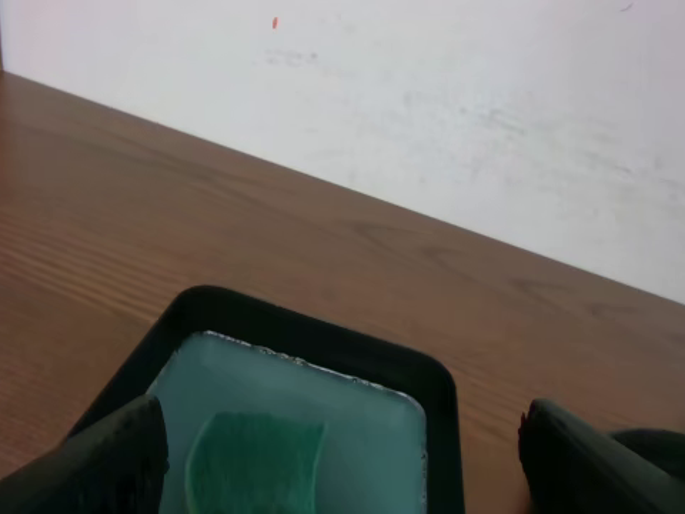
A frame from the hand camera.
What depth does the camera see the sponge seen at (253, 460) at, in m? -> The sponge seen at (253, 460) sits about 0.230 m away.
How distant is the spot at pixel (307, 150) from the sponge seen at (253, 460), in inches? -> Close to 17.4 in.
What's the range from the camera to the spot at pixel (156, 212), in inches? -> About 17.3 in.
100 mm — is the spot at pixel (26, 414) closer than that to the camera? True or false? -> False
